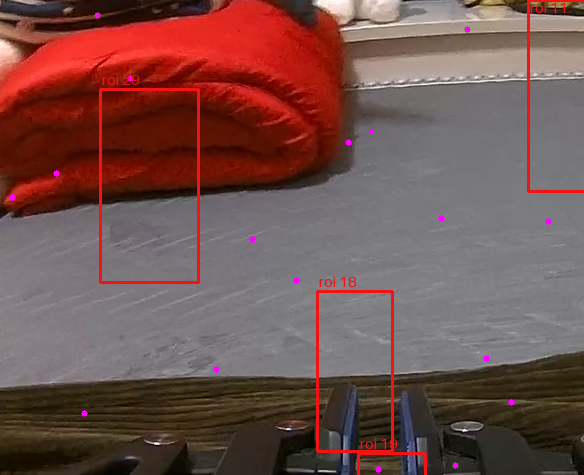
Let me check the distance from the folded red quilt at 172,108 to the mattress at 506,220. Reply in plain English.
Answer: From the folded red quilt at 172,108 to the mattress at 506,220 it is 46.8 centimeters.
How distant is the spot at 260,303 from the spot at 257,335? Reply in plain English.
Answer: The real-world distance between the spot at 257,335 and the spot at 260,303 is approximately 5.4 centimeters.
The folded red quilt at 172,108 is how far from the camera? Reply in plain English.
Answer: From the viewpoint of this photo, the folded red quilt at 172,108 is 80.0 centimeters away.
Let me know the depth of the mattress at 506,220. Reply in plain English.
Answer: The camera is separated from the mattress at 506,220 by 63.1 centimeters.
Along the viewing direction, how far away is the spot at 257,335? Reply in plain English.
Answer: From where the picture was taken, the spot at 257,335 is about 51.0 centimeters away.
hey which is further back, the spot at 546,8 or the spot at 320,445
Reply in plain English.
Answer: When the spot at 546,8 and the spot at 320,445 are compared by camera distance, the farther is the spot at 546,8.
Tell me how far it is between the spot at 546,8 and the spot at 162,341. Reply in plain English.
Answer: The spot at 162,341 lies at a distance from the spot at 546,8 of about 116.6 centimeters.
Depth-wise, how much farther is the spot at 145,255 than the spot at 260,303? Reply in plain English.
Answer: The camera's distance to the spot at 145,255 is greater than its distance to the spot at 260,303 by 15.1 centimeters.
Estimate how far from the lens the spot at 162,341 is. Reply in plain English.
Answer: The spot at 162,341 sits 52.9 centimeters from the camera.
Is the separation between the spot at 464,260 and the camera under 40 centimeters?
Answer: Nope
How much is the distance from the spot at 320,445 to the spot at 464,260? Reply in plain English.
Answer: Between the spot at 320,445 and the spot at 464,260, the distance is 49.8 centimeters.
